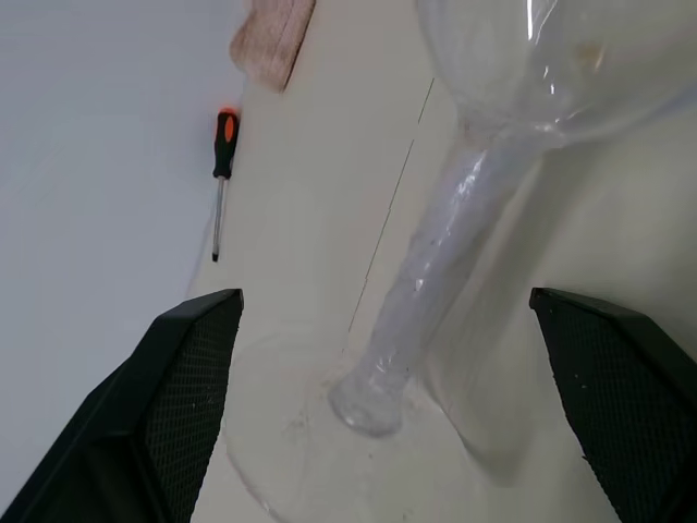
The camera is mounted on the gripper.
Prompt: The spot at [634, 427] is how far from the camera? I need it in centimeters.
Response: 6.7 centimeters.

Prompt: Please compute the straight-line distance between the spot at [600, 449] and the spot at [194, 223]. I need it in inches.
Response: 22.6 inches.

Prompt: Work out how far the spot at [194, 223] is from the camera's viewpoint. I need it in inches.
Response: 23.0 inches.

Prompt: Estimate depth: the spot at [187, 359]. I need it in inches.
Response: 2.7 inches.

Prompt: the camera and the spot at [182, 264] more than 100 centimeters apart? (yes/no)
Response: No.

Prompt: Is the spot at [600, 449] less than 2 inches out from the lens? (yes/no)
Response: No.

